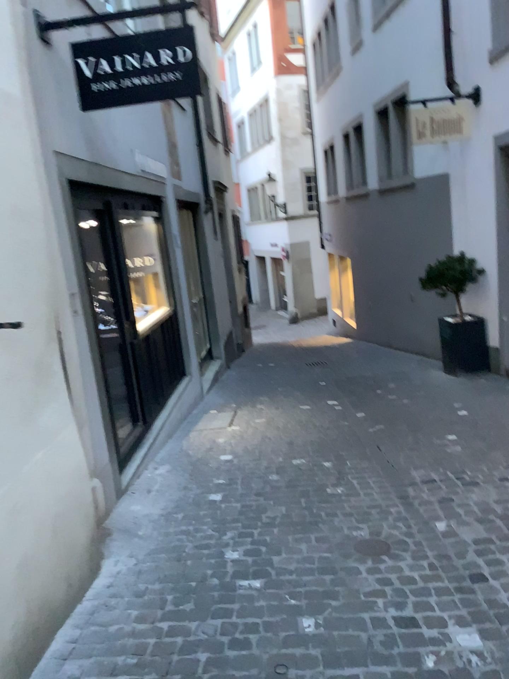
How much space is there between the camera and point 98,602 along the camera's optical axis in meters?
2.47

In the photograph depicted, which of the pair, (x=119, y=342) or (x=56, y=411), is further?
(x=119, y=342)

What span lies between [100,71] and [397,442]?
11.1ft

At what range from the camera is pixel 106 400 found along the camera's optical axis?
385 cm

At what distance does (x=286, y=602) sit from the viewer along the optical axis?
236cm

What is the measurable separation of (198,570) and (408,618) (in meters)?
0.99

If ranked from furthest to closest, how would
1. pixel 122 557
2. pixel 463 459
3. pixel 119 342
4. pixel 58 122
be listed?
pixel 119 342
pixel 463 459
pixel 58 122
pixel 122 557

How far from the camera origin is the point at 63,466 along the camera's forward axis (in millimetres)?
2406

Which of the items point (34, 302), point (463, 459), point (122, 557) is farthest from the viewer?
point (463, 459)

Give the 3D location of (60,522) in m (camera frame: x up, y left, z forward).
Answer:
(-0.79, 0.80, 2.34)

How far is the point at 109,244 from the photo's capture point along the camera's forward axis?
4.41 meters

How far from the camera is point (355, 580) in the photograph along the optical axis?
8.19ft

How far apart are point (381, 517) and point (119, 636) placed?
61.8 inches

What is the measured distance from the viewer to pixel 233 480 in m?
3.96

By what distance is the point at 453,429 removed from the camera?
469 centimetres

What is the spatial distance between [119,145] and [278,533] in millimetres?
3371

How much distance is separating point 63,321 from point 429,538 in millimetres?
2200

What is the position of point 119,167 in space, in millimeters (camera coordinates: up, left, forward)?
(1352, 1099, 4633)

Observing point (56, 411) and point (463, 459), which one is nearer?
point (56, 411)

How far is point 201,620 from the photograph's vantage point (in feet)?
7.43

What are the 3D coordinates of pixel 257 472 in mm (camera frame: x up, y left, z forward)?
(-1012, -28, 4086)

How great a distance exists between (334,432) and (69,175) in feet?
9.80

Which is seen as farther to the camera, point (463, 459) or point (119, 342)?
point (119, 342)
